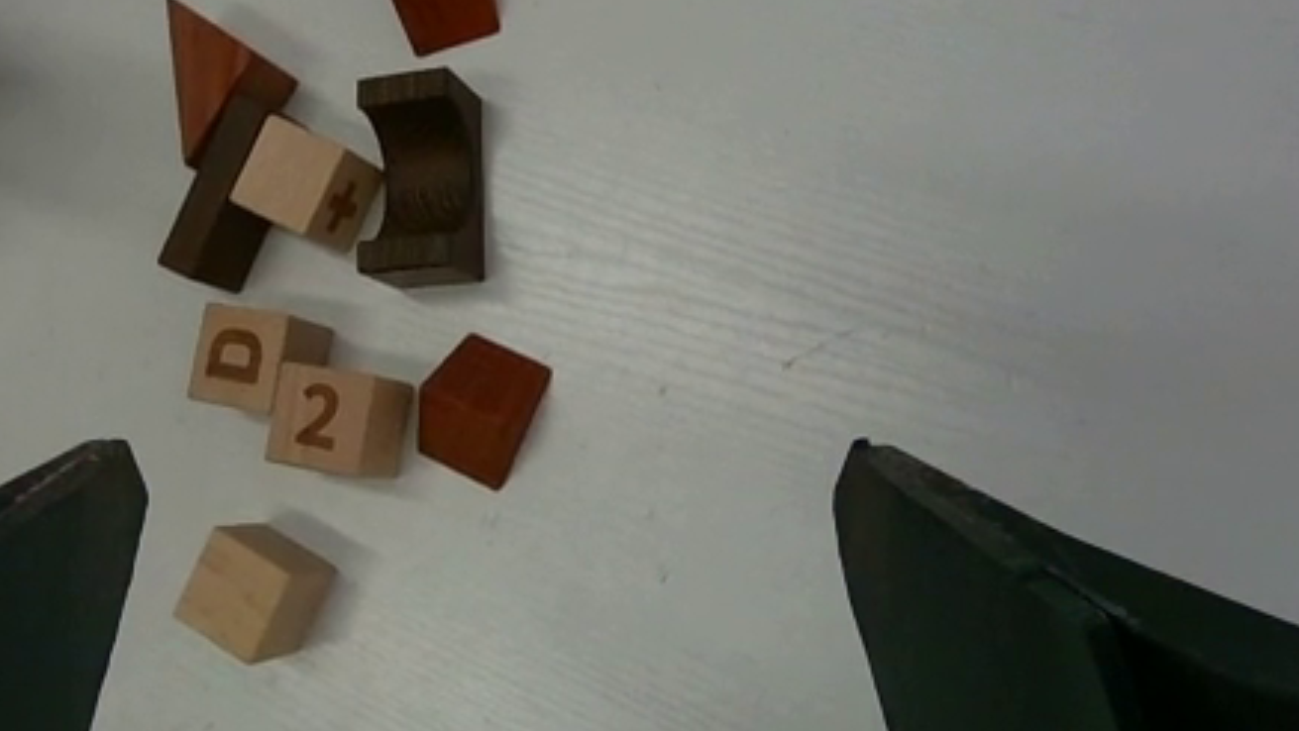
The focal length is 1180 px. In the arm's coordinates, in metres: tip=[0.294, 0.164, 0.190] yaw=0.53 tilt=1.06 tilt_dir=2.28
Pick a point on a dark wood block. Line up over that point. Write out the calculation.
Dark wood block: at (480, 399)
Going straight down, the gripper lands at: (705, 490)
Offset right in the picture ~ -0.061 m
Offset up in the picture ~ 0.026 m
Picture right, in the arm's axes = (cos(yaw), sin(yaw)) = (cos(0.53), sin(0.53)) = (0.863, 0.506)
Picture up, in the arm's axes = (-sin(yaw), cos(yaw)) = (-0.506, 0.863)
Move = offset right * picture right + offset up * picture up = -0.061 * (0.863, 0.506) + 0.026 * (-0.506, 0.863) = (-0.066, -0.008) m
Goal = tip + move = (0.294, 0.164) + (-0.066, -0.008) = (0.228, 0.156) m
Length of the move = sqrt((-0.066)**2 + (-0.008)**2) = 0.066 m
Lined up to begin with (within 0.02 m)? 0.066 >= 0.02, so no
